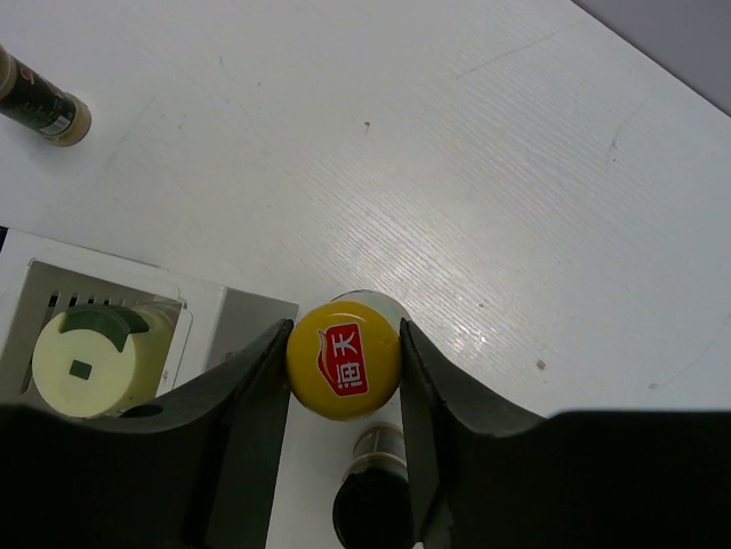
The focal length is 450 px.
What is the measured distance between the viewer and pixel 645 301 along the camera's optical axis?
0.299 metres

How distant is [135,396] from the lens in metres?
0.187

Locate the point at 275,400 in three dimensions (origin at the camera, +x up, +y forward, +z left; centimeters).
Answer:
(-3.0, 11.1, 2.2)

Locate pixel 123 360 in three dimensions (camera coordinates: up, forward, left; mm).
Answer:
(-33, 184, 100)

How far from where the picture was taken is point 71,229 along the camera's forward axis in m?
0.334

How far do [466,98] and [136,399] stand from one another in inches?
11.13

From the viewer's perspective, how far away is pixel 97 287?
0.203 metres

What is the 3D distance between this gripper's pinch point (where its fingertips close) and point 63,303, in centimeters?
14.8

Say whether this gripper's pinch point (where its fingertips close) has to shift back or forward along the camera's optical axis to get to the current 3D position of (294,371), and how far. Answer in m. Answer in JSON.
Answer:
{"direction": "back", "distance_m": 0.027}

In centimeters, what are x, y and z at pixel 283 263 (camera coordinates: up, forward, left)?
(1.3, 32.0, 5.8)

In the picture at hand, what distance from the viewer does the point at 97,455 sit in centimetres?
4.4

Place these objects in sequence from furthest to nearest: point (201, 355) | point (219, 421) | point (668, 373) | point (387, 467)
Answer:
point (668, 373), point (387, 467), point (201, 355), point (219, 421)

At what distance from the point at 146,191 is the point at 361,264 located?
0.171 metres

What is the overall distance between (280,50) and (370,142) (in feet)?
0.332

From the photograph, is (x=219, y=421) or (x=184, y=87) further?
(x=184, y=87)

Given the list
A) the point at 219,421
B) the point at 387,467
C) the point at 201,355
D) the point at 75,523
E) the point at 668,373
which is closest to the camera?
the point at 75,523

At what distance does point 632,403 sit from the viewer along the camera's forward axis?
293 millimetres

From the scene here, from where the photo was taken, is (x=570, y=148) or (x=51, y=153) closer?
(x=570, y=148)

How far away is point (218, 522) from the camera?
0.240ft

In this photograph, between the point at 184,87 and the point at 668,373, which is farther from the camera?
the point at 184,87

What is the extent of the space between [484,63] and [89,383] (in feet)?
1.040

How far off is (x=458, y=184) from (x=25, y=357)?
10.58 inches

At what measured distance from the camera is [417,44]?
1.080 ft

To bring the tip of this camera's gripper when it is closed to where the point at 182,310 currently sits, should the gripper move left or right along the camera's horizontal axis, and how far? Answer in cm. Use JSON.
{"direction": "left", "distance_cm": 7.0}

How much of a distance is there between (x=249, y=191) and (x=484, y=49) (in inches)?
7.91

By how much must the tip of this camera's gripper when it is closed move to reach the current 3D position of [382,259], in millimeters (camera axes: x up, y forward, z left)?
(32, 165, -18)

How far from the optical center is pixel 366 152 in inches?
12.73
